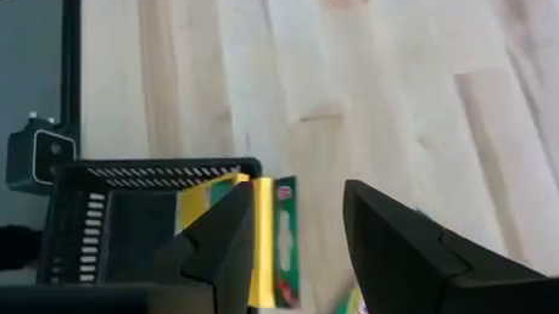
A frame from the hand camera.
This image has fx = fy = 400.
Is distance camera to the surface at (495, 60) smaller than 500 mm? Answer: Yes
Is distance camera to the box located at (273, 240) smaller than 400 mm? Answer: Yes
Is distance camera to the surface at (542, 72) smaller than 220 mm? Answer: No
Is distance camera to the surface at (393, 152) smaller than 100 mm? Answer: No
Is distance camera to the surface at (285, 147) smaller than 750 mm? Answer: Yes
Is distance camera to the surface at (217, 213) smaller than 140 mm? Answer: Yes
